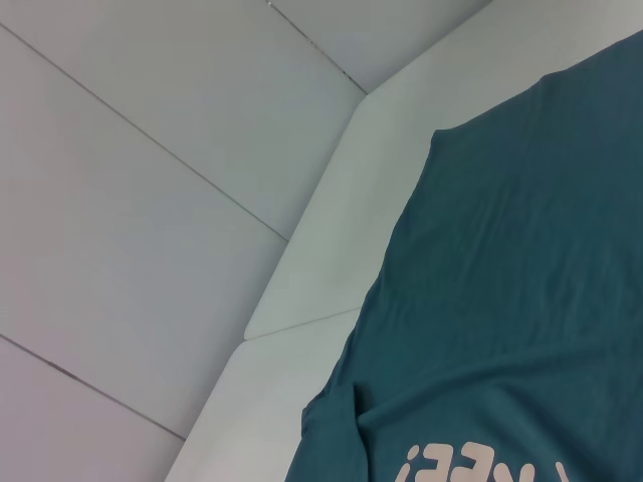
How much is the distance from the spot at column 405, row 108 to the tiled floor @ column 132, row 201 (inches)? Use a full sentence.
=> Taking depth into account, the spot at column 405, row 108 and the tiled floor @ column 132, row 201 are 18.8 in apart.
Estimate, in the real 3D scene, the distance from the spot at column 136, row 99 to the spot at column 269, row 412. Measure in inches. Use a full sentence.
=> The estimated distance from the spot at column 269, row 412 to the spot at column 136, row 99 is 22.4 in.
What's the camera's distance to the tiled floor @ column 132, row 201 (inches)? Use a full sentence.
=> In this image, the depth of the tiled floor @ column 132, row 201 is roughly 38.3 in.
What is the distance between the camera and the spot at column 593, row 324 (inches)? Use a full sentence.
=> In camera coordinates, the spot at column 593, row 324 has a depth of 16.7 in.
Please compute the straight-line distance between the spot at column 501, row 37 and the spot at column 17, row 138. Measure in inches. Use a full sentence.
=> As the crow flies, the spot at column 501, row 37 to the spot at column 17, row 138 is 28.4 in.
